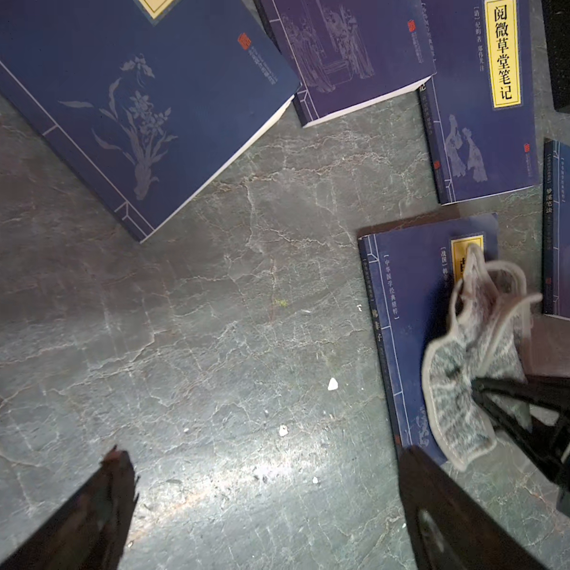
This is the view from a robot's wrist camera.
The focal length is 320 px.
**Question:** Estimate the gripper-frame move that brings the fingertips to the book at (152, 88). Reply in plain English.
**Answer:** Relative to the gripper's fingertips, the book at (152, 88) is positioned 66 mm to the left, 98 mm up and 149 mm forward.

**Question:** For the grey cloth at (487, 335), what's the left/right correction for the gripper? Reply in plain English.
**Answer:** The horizontal offset in the image from the tool tip to the grey cloth is 173 mm to the right.

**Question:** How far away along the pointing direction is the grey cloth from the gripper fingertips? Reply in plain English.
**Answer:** Only counting the approach direction, the grey cloth is forward of the fingertip plane by 144 mm.

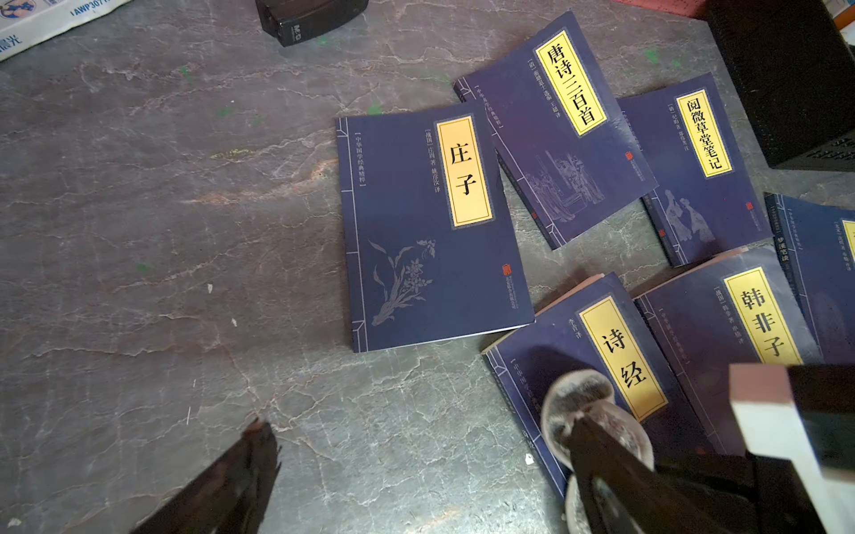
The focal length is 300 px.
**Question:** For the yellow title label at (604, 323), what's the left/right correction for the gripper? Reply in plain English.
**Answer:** The horizontal offset in the image from the tool tip to the yellow title label at (604, 323) is 151 mm to the right.

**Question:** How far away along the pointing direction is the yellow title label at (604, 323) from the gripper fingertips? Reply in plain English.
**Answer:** Only counting the approach direction, the yellow title label at (604, 323) is forward of the fingertip plane by 142 mm.

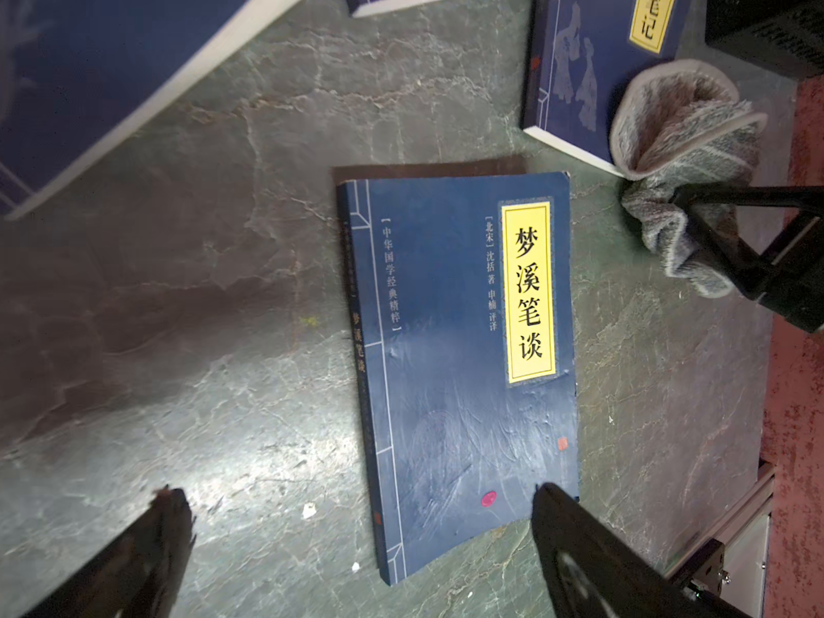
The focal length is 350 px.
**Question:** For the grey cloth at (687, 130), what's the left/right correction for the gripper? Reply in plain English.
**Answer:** The horizontal offset in the image from the tool tip to the grey cloth is 210 mm to the right.

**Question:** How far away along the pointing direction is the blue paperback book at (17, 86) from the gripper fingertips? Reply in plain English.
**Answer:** Only counting the approach direction, the blue paperback book at (17, 86) is forward of the fingertip plane by 48 mm.

